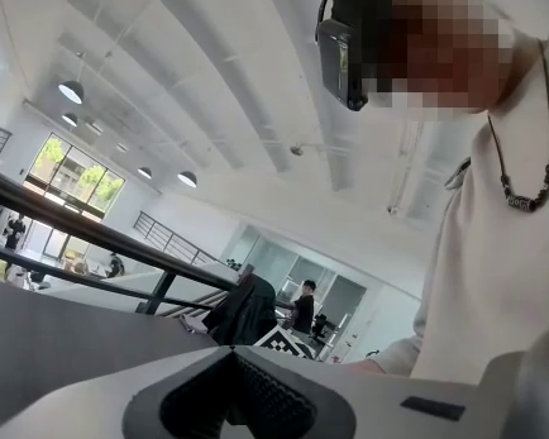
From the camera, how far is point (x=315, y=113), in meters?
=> about 2.442m
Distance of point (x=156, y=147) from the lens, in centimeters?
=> about 519.8cm
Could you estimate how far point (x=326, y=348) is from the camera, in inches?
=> about 148.6in
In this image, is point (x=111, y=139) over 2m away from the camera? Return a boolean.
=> true
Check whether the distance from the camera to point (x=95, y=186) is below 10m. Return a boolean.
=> true
